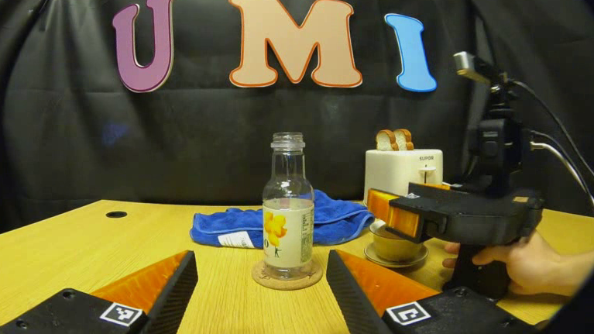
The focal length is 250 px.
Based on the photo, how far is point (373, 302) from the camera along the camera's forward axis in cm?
9.6

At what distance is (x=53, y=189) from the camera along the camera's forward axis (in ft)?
1.659

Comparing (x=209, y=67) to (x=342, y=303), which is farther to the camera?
(x=209, y=67)

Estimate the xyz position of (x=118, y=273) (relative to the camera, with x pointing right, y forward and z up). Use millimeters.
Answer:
(-237, 246, -177)

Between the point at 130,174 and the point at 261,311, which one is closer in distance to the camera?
the point at 261,311

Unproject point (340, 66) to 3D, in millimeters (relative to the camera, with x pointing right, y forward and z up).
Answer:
(125, 610, 303)

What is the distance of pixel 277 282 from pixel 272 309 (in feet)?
0.165

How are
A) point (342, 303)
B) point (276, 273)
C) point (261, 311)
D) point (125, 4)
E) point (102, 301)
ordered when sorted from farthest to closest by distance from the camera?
point (125, 4), point (276, 273), point (261, 311), point (342, 303), point (102, 301)

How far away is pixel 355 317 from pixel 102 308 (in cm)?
10.9

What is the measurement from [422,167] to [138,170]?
69.7 cm

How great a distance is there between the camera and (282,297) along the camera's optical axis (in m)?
0.252

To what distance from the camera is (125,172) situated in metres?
0.574

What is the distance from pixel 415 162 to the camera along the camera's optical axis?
1.469ft

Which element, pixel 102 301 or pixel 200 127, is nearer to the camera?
pixel 102 301

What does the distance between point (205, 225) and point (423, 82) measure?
730 mm

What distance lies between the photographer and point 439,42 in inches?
26.10

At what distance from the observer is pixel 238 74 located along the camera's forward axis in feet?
1.845

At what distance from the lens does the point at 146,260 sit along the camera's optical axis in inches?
11.87

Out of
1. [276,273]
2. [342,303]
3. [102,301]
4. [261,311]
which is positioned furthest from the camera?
[276,273]

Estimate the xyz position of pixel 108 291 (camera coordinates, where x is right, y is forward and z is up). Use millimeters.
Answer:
(-84, 76, -70)

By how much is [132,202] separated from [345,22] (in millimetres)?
866

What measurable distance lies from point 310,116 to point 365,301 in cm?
57.8

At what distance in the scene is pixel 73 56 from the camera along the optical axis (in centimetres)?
46.6
